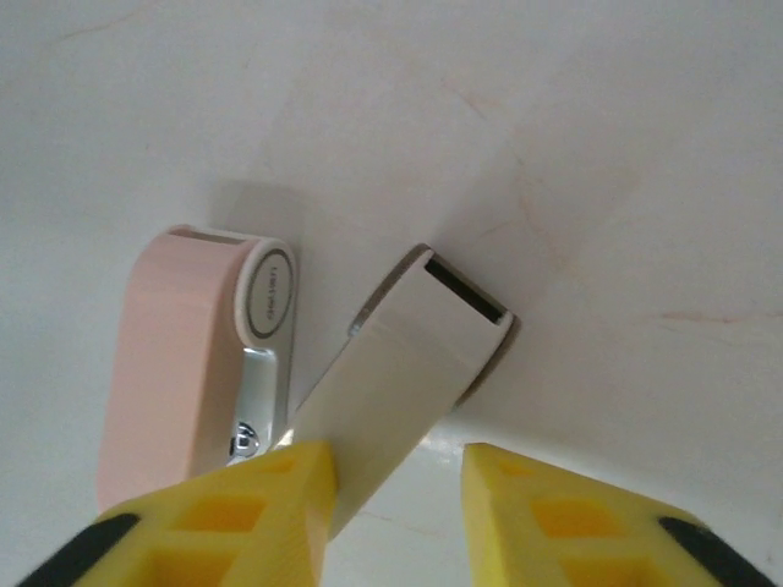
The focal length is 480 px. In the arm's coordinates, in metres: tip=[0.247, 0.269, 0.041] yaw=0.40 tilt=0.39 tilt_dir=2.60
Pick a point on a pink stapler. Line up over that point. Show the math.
Pink stapler: at (202, 361)
Going straight down, the gripper lands at: (396, 465)
Gap right in the picture ≈ -0.038 m
Gap up in the picture ≈ 0.020 m
Picture right, in the arm's axes = (cos(yaw), sin(yaw)) = (cos(0.40), sin(0.40)) = (0.921, 0.389)
Picture up, in the arm's axes = (-sin(yaw), cos(yaw)) = (-0.389, 0.921)
Move = gap right × picture right + gap up × picture up = -0.038 × (0.921, 0.389) + 0.020 × (-0.389, 0.921) = (-0.043, 0.004) m
New position = tip + move = (0.247, 0.269) + (-0.043, 0.004) = (0.204, 0.273) m
Distance to move = √((-0.043)² + 0.004²) = 0.043 m
Lined up already (within 0.02 m)? 0.043 ≥ 0.02, so no
